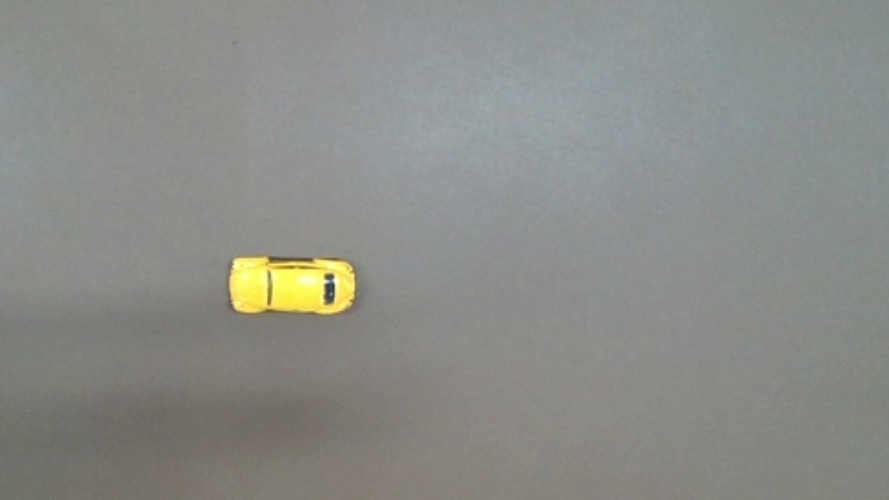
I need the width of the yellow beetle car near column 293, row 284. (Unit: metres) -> 0.044 m or so.
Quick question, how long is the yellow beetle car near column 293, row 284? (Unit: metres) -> Around 0.105 m long.
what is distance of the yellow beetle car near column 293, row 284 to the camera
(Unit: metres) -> Depth: 0.568 m.
